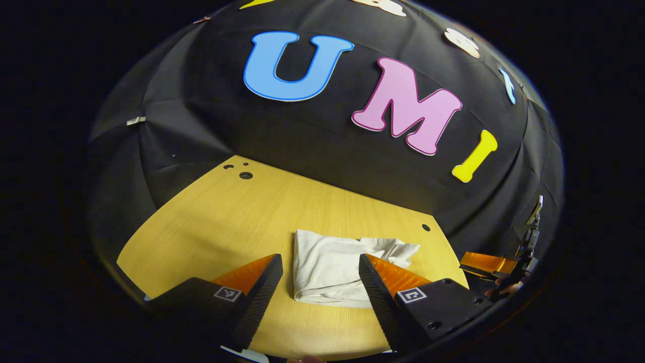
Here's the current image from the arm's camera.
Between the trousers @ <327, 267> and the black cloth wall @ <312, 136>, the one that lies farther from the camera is the black cloth wall.
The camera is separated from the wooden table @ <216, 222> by 39.0 cm.
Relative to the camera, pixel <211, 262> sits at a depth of 27.9 cm.
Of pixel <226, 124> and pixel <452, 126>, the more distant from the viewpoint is pixel <226, 124>.
